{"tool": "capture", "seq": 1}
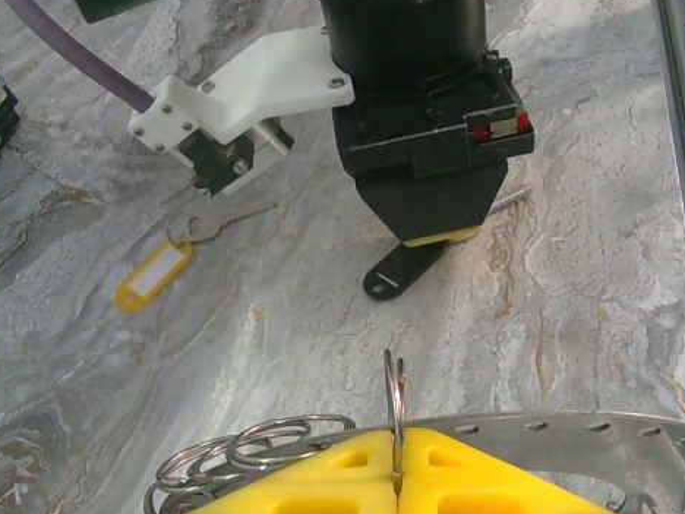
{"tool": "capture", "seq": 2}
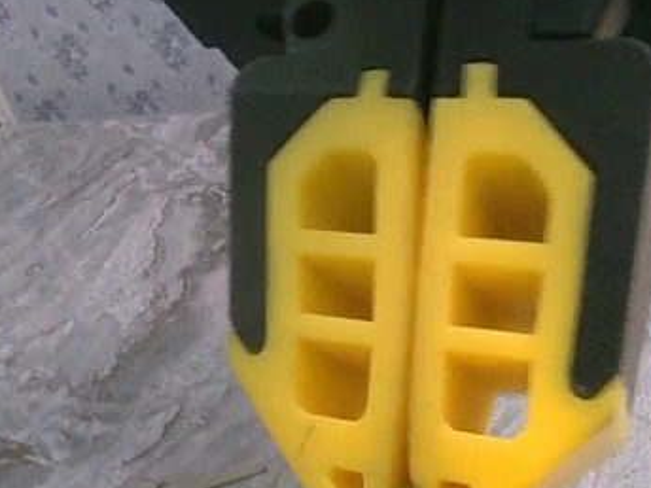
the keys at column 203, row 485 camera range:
0.34m
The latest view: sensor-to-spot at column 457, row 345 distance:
0.09m
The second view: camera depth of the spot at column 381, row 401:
0.09m
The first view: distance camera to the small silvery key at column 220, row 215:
0.33m
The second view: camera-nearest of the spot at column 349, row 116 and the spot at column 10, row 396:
the spot at column 349, row 116
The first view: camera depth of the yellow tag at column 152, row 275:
0.31m
